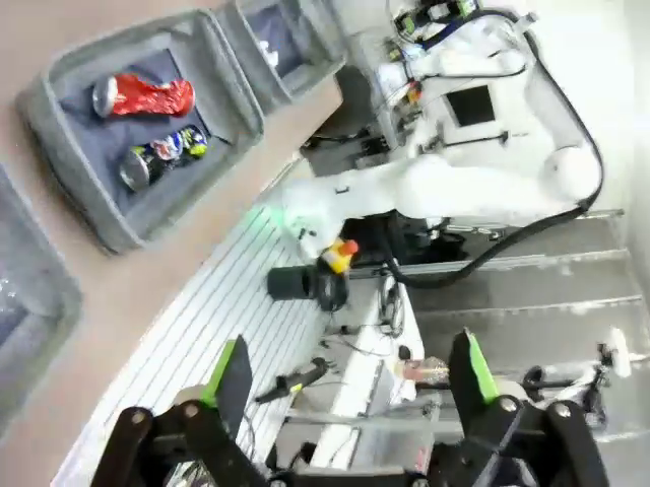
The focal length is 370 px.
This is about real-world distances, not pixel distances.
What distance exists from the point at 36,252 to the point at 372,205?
2.250 feet

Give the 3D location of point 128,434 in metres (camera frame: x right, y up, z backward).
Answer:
(-0.055, -0.050, -0.080)

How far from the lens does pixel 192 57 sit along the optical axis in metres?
0.455

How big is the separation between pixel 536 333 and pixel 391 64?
2419 millimetres

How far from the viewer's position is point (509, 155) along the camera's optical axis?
3308 mm

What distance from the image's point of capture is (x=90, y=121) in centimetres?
33.6

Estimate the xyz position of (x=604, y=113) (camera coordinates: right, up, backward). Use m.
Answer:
(2.661, 1.318, -2.669)

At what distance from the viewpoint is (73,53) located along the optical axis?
0.817ft

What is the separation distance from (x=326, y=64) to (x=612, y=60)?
10.812ft

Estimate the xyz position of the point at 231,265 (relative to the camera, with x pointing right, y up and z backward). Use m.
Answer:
(-0.208, -0.034, -0.753)

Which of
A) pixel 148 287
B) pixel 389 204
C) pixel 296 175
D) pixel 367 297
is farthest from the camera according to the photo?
pixel 367 297

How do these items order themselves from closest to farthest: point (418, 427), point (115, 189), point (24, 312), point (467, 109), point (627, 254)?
point (24, 312), point (115, 189), point (418, 427), point (467, 109), point (627, 254)

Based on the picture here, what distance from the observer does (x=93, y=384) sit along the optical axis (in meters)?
0.325

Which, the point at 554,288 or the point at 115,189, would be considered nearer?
the point at 115,189

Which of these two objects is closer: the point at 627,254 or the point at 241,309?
the point at 241,309

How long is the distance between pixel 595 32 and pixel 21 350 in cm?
389.6

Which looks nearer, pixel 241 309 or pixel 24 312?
pixel 24 312

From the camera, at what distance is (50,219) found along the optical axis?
0.300 meters

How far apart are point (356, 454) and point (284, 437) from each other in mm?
219

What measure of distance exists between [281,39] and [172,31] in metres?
0.326

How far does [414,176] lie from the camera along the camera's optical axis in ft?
2.425

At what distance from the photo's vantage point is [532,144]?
10.284ft

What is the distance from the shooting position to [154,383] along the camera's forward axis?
54.3 centimetres
